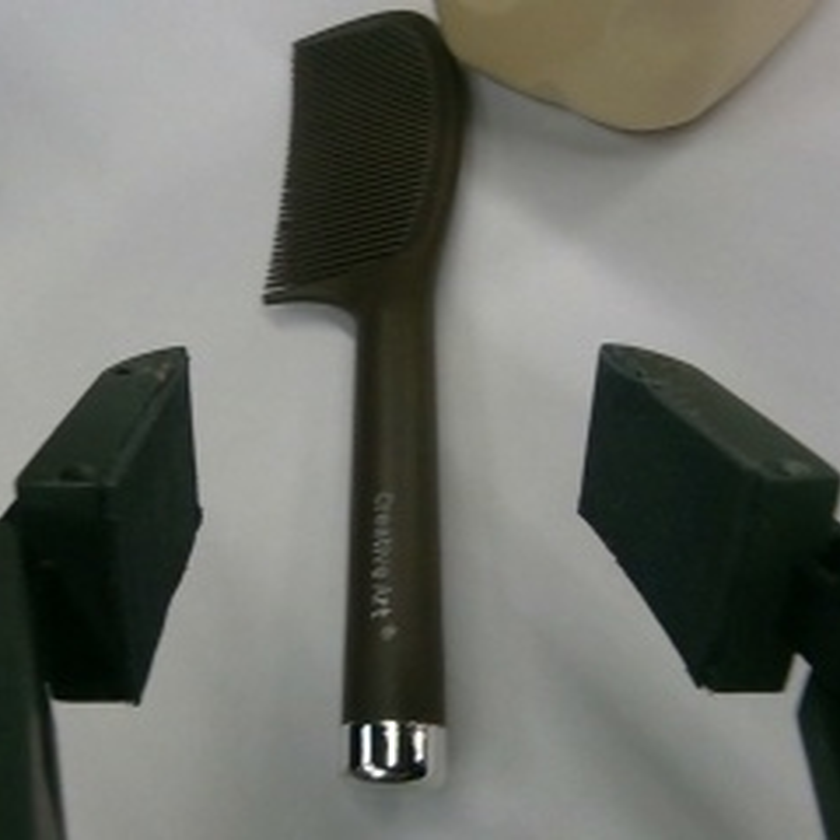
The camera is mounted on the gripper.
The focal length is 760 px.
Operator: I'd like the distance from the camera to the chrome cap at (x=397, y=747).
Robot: Roughly 12.7 cm from the viewpoint.
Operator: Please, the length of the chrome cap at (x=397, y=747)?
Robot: Somewhere around 1.5 cm.
